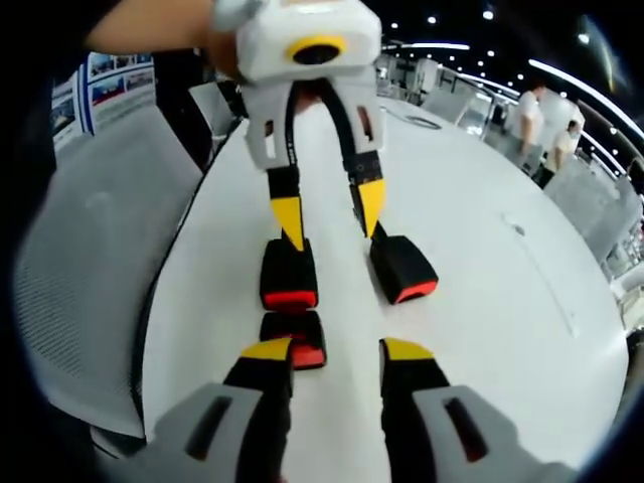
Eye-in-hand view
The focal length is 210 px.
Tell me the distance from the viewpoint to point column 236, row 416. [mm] ~44mm.
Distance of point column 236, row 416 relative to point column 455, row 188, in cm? ~47.9cm.
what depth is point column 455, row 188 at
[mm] ~381mm.
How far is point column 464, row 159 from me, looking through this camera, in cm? ~53.4cm.
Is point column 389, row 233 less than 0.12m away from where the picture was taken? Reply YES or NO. NO.
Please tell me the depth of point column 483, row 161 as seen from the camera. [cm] ~57.2cm.
